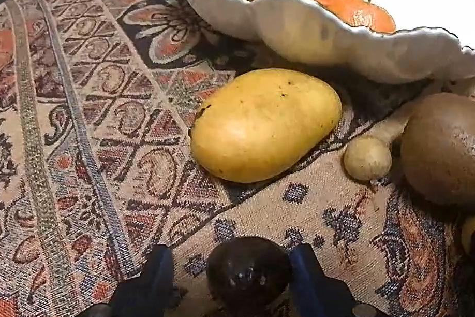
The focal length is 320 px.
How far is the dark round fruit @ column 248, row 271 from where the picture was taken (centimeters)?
10.2 centimeters.
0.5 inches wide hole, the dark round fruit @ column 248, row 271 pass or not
No.
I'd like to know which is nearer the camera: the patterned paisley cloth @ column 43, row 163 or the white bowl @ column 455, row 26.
The patterned paisley cloth.
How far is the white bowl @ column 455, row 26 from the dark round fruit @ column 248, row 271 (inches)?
10.1 inches.
